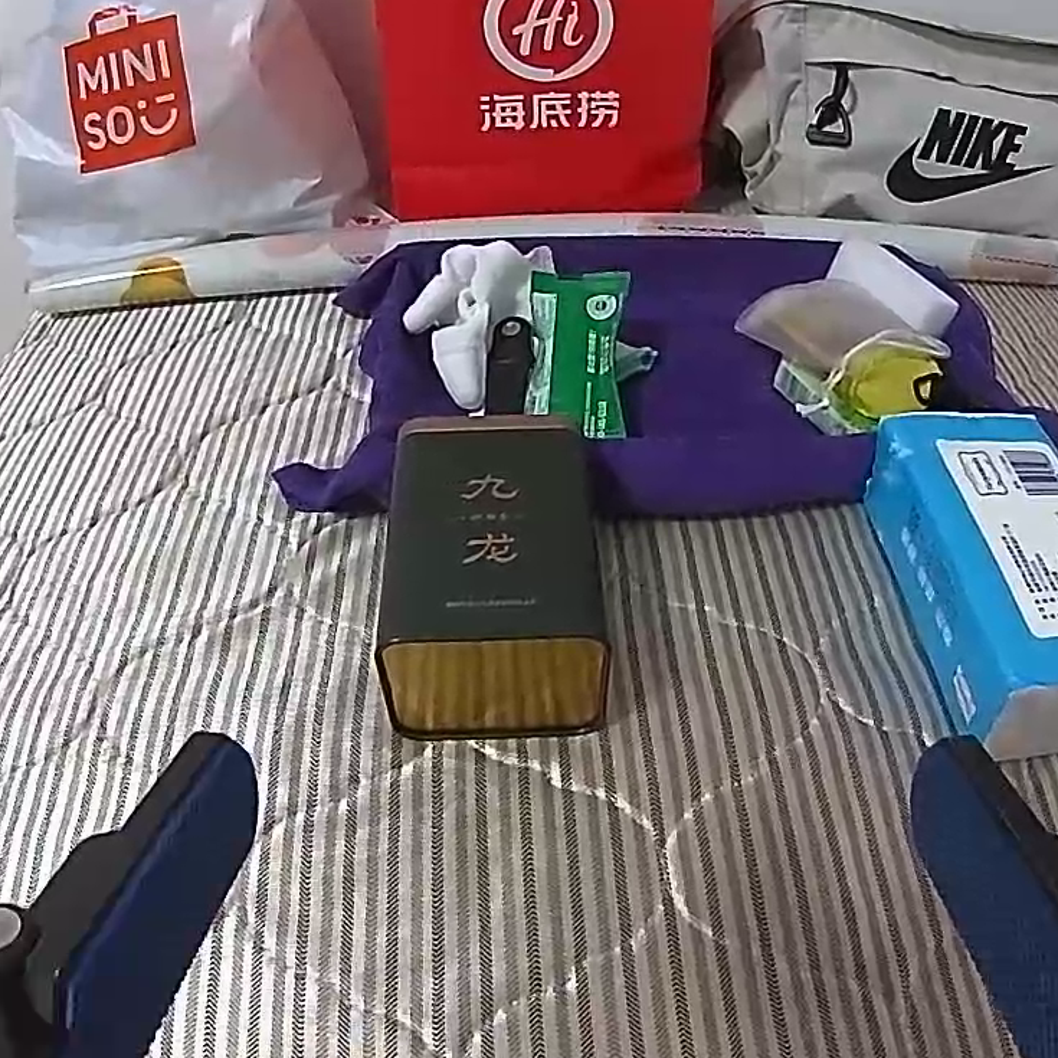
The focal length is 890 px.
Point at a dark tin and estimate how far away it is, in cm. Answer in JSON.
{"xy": [493, 583], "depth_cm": 30.6}
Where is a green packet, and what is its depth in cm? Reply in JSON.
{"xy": [586, 353], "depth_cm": 45.8}
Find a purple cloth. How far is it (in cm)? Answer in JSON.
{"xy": [701, 367], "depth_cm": 49.8}
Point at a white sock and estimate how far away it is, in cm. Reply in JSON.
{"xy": [471, 310], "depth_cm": 46.2}
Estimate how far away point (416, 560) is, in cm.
31.4
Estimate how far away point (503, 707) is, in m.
0.318
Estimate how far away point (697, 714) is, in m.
0.342
